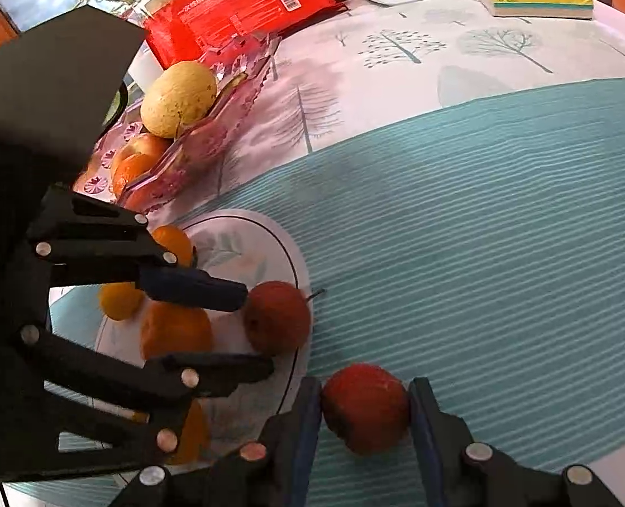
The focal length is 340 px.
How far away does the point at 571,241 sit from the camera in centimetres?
12.8

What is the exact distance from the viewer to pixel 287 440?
0.252 ft

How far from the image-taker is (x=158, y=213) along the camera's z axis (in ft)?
0.976

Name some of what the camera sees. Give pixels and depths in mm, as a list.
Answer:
- small red fruit (366,408): 98 mm
- teal cloth (531,249): 135 mm

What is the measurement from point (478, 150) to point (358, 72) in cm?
17.1

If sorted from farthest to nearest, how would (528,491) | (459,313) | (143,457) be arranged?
(459,313), (143,457), (528,491)

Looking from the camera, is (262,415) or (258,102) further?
(258,102)

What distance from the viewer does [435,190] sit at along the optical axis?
0.177 m

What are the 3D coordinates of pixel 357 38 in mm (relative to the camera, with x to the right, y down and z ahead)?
(44, -267, 359)

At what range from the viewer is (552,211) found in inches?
5.51

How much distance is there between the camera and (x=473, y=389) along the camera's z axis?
0.376 ft

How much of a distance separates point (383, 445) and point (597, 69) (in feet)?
1.083

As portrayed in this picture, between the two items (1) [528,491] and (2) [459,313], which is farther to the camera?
(2) [459,313]

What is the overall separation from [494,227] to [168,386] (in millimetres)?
157

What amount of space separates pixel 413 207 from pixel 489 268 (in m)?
0.055

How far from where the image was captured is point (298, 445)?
0.075 m

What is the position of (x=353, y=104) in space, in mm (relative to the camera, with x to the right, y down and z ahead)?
(30, -124, 262)

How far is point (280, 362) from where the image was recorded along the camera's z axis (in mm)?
158
